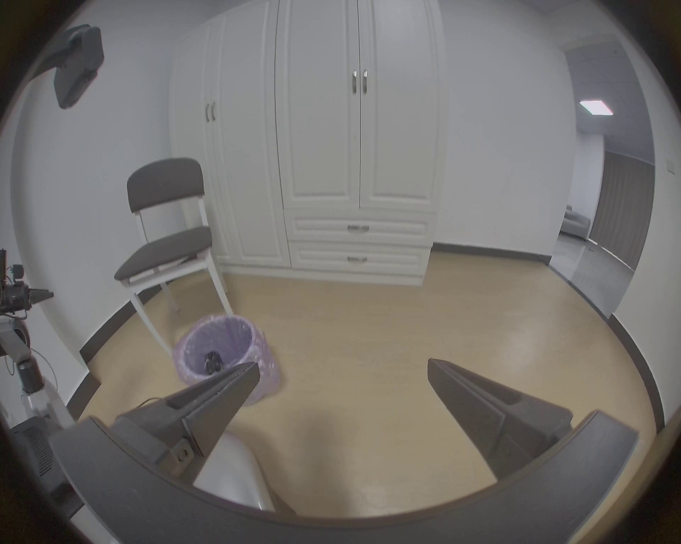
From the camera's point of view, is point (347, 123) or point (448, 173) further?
point (448, 173)

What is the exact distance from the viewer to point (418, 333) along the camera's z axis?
29.82 inches

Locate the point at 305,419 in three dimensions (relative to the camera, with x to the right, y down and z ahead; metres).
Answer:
(-0.107, 0.447, 0.463)

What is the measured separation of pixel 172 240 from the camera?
60.3cm

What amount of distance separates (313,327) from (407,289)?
0.586m

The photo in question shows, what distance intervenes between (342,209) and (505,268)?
1.466m

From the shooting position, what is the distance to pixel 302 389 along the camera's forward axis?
0.553 metres

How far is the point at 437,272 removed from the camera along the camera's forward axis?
1.211 m

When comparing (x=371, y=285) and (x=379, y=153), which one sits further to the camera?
(x=371, y=285)

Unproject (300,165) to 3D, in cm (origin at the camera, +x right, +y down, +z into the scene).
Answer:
(-19.1, -51.6, 80.5)

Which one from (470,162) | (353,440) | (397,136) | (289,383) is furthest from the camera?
(470,162)

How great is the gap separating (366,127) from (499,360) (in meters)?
1.165

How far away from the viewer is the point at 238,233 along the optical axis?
103.9 cm

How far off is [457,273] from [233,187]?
1555 millimetres

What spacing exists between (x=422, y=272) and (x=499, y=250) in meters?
1.062

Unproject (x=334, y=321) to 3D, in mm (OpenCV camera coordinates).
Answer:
(-28, 225, 839)

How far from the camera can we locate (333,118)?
67.4cm

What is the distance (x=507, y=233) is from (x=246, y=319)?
1.971 m

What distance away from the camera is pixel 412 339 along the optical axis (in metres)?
0.731

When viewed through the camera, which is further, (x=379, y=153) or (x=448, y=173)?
(x=448, y=173)

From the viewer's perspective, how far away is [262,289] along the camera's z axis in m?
1.064

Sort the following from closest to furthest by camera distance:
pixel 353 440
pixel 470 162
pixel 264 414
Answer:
pixel 353 440
pixel 264 414
pixel 470 162

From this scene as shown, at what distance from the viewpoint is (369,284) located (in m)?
1.097
